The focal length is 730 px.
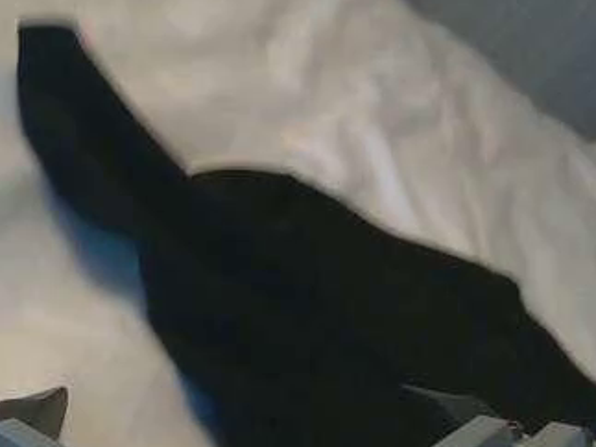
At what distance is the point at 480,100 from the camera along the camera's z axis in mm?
1125

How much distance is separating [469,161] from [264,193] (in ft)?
1.395

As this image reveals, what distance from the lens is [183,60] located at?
0.491 meters

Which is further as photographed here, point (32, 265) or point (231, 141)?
point (231, 141)

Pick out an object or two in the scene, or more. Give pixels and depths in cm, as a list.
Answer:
- black fabric [340, 298]: 36.0 cm

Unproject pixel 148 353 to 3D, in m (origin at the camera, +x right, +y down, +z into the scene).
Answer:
(-0.055, 0.048, 0.261)

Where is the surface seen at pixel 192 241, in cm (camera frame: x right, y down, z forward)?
(-4.2, 0.7, 28.6)

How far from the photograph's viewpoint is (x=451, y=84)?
107.5 centimetres

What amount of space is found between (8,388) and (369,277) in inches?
8.99

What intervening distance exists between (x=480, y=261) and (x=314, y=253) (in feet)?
0.714

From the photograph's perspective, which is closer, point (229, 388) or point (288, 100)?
point (229, 388)

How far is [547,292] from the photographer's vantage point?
0.629 metres

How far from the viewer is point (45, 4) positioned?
1.272 feet

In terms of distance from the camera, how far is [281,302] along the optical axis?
30.8cm

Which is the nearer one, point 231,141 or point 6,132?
point 6,132

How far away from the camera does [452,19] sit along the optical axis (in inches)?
138.93

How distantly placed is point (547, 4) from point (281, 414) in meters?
3.581

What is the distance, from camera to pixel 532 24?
353.6cm
